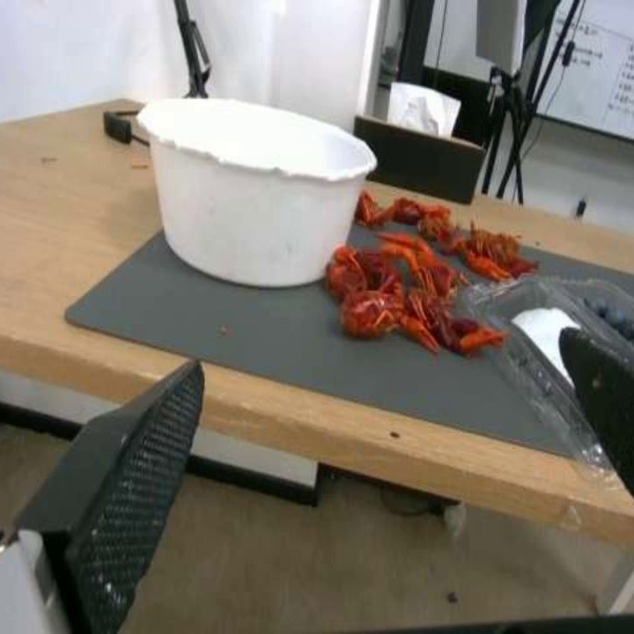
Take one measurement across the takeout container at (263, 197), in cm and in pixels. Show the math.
Real size ≈ 17.9 cm
Opposite edges: (155, 172), (352, 218)
Apparent size = √((352 − 155)² + (218 − 172)²) = 202 px
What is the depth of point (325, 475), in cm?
129.5
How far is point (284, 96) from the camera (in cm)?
81.2
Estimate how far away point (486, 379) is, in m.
0.351
